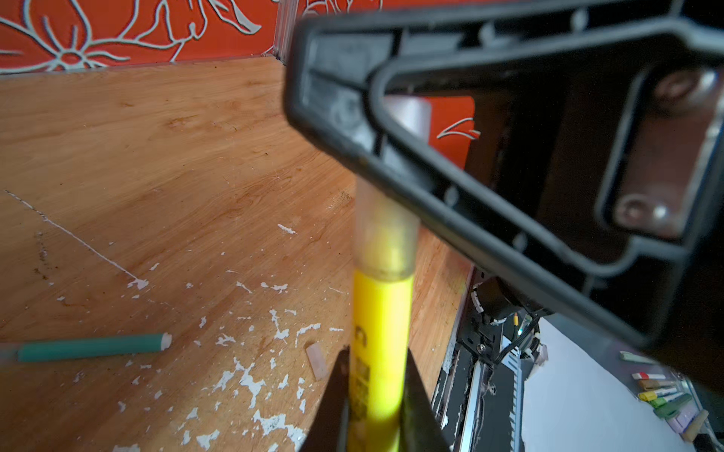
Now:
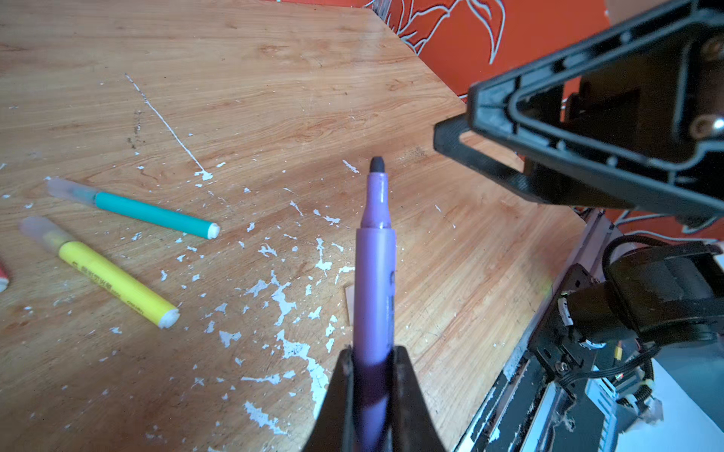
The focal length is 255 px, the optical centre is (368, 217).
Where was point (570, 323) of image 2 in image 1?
[481, 310]
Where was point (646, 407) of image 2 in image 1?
[538, 353]
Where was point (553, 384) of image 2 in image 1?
[478, 363]
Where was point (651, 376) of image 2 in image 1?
[538, 330]
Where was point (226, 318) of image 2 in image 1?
[200, 422]
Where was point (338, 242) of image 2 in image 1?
[290, 307]
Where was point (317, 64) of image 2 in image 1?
[231, 129]
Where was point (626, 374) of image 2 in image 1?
[524, 336]
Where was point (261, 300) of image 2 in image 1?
[231, 390]
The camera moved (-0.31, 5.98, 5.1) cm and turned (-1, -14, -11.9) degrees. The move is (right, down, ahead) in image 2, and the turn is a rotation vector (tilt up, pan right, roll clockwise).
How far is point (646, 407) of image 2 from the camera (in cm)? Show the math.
In image 1: (538, 353)
Lens distortion: small, but non-square pixels can throw off triangulation
Depth ≈ 31.3 cm
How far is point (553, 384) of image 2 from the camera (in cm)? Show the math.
In image 1: (478, 363)
Lens distortion: small, but non-square pixels can throw off triangulation
Depth ≈ 29.1 cm
